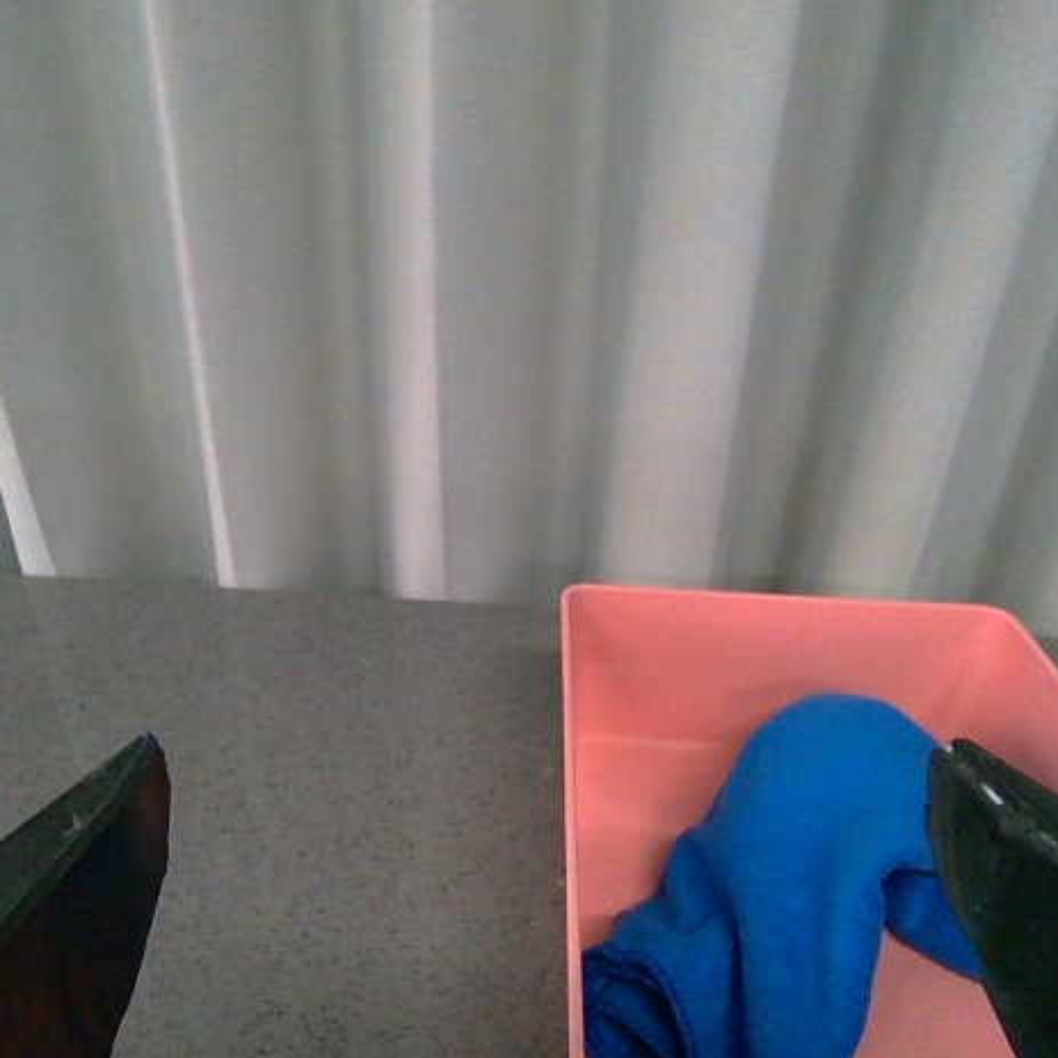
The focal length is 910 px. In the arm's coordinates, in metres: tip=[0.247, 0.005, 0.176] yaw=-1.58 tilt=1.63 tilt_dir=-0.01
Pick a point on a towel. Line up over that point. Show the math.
Towel: at (766, 903)
Going straight down, the gripper lands: below the image
Gap right in the image ≈ 0.114 m
Gap up in the image ≈ 0.192 m
Image right, in the arm's axes = (cos(yaw), sin(yaw)) = (cos(-1.58), sin(-1.58)) = (-0.009, -1.000)
Image up, in the arm's axes = (-sin(yaw), cos(yaw)) = (1.000, -0.009)
Move = gap right × image right + gap up × image up = 0.114 × (-0.009, -1.000) + 0.192 × (1.000, -0.009) = (0.191, -0.116) m
New position = tip + move = (0.247, 0.005) + (0.191, -0.116) = (0.438, -0.111) m
Distance to move = √(0.191² + (-0.116)²) = 0.223 m
Lined up already (within 0.02 m)? 0.223 ≥ 0.02, so no
